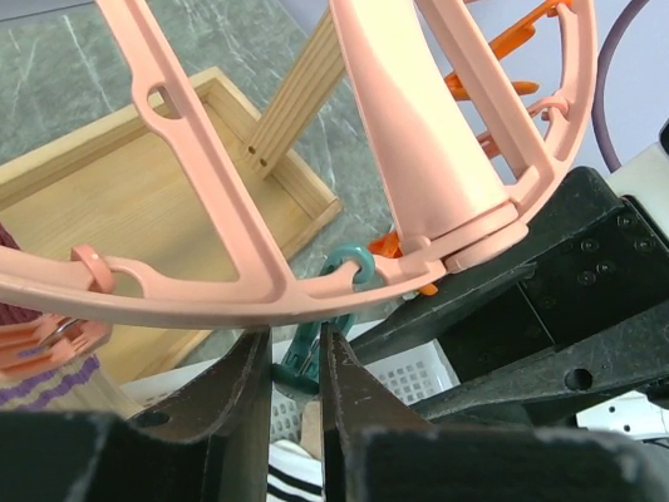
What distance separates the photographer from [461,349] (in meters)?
0.223

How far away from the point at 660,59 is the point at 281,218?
1.584 ft

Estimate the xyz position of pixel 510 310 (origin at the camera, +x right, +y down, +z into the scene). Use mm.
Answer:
(74, 25, 207)

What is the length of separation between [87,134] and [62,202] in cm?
7.3

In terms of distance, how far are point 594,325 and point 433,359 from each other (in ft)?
1.151

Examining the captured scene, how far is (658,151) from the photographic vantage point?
0.186 m

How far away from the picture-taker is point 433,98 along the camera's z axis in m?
0.133

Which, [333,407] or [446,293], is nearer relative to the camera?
[333,407]

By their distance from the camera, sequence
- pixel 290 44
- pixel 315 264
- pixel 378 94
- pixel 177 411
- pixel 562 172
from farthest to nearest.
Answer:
pixel 290 44
pixel 315 264
pixel 562 172
pixel 378 94
pixel 177 411

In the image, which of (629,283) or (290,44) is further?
(290,44)

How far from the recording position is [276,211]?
620 millimetres

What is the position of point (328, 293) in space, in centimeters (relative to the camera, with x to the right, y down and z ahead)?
(-0.2, 1.1, 12.4)

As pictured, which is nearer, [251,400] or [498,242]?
[251,400]

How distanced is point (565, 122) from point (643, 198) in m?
0.044

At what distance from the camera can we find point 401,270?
135mm

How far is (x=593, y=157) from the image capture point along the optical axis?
26.78 inches

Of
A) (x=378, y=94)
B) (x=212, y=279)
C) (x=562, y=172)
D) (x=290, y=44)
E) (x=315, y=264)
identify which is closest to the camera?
(x=378, y=94)

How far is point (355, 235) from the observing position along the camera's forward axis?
26.70 inches

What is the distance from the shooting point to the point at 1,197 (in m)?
0.438

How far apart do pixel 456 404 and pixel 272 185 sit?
50.3 centimetres

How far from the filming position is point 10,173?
0.428 metres

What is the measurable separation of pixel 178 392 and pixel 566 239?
0.478ft

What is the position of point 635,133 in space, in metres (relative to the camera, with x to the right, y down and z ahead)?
(0.385, -0.150, 0.640)
